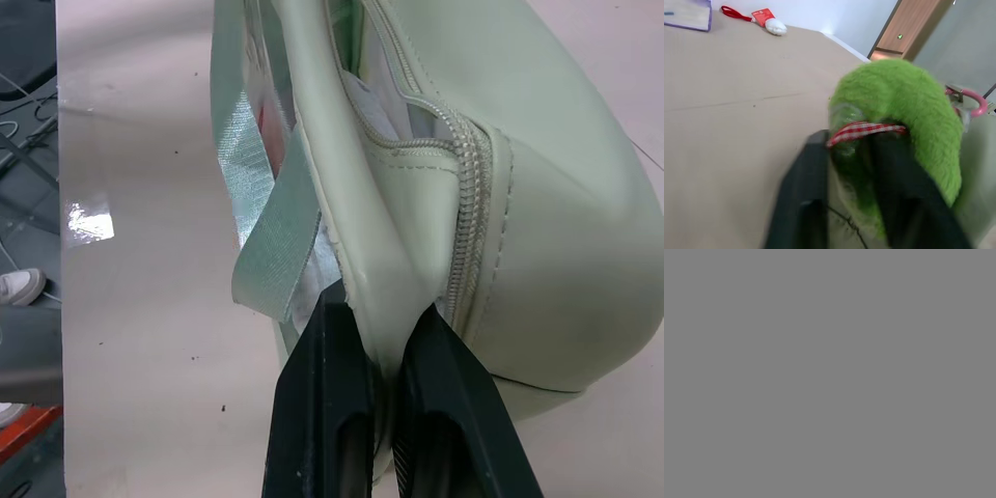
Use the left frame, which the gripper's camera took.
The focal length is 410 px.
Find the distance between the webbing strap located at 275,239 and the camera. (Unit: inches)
4.5 inches

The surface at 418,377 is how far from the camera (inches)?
2.4 inches

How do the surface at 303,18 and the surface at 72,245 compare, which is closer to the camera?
The surface at 303,18

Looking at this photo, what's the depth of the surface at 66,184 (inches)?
10.5 inches

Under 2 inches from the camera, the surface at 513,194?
No

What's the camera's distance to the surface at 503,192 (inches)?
3.1 inches

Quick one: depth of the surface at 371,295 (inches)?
2.5 inches

